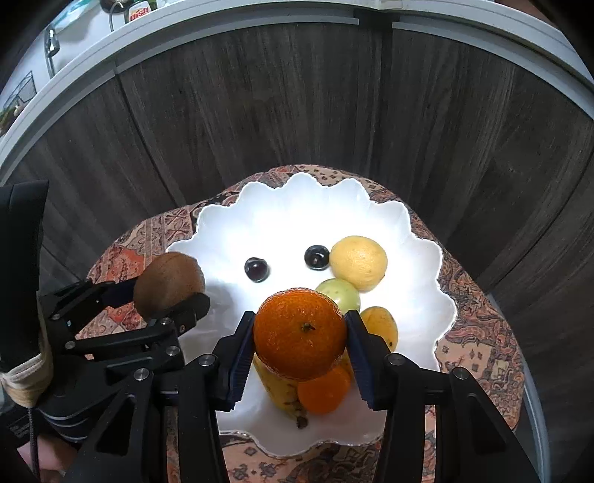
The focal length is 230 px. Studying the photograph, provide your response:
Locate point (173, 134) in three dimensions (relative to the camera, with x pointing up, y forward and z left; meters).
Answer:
(0.201, 0.300, 0.212)

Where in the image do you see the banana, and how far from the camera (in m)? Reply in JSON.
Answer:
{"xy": [276, 389], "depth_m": 0.169}

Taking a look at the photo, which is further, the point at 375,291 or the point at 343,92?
the point at 343,92

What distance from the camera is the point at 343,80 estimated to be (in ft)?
1.057

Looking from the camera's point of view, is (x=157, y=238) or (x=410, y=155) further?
(x=410, y=155)

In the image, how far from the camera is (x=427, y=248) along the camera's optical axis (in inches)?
7.92

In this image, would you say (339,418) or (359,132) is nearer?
(339,418)

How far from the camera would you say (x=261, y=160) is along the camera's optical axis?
0.410 meters

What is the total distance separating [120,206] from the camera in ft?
1.136

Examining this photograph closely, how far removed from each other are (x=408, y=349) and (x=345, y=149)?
1.369ft

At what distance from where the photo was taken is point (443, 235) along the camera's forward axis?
1.132 ft

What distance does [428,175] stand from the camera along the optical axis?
329 millimetres

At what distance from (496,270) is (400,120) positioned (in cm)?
30.1

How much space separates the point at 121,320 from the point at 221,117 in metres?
0.348

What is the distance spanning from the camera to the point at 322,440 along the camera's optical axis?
4.89 inches

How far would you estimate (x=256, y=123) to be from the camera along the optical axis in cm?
34.7

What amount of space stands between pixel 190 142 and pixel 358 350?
15.54 inches

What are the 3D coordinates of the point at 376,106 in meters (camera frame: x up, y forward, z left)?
(0.304, 0.377, -0.157)
